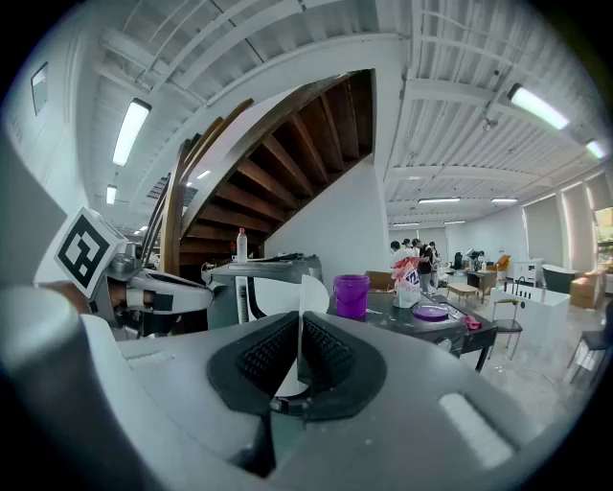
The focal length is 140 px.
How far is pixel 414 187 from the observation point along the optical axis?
272.6 centimetres

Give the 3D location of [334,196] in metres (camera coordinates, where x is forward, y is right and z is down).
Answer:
(1.923, 0.422, -0.619)

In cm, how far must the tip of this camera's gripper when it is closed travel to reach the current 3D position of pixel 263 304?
69.9

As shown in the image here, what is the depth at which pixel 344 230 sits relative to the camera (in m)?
1.889

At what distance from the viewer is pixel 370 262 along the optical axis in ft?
5.869

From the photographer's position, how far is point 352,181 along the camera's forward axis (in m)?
1.860

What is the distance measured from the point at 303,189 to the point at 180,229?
4.656ft

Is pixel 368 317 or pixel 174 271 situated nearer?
pixel 368 317

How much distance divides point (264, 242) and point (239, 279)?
5.023 feet

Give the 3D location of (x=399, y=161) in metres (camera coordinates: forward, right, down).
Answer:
(1.980, 1.596, -1.325)

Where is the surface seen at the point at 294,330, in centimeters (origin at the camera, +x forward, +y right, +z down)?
(9.8, -0.7, 6.7)

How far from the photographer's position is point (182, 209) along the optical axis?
1.149 metres

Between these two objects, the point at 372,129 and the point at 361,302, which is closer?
the point at 361,302

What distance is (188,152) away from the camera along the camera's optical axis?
1.130m

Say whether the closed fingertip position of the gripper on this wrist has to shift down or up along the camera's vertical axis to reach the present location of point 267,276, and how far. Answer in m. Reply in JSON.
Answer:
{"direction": "down", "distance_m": 0.135}

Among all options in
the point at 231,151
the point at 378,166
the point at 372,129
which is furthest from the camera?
the point at 378,166

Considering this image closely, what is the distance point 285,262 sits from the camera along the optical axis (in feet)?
3.044

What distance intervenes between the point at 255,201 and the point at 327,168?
103.1 centimetres

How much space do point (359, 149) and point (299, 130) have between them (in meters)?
1.182

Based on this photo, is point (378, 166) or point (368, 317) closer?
point (368, 317)

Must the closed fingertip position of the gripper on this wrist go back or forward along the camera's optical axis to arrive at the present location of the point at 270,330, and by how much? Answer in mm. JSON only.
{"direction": "back", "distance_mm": 29}

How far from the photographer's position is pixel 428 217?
11.686 ft

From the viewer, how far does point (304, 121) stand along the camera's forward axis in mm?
1031

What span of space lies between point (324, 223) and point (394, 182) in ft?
6.596

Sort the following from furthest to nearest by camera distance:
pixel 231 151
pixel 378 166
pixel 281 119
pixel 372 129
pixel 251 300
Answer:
pixel 378 166 → pixel 372 129 → pixel 231 151 → pixel 281 119 → pixel 251 300

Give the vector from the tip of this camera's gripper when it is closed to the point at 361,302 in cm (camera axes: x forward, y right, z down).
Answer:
(46.1, 25.2, 20.9)

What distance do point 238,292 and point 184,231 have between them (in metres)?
0.923
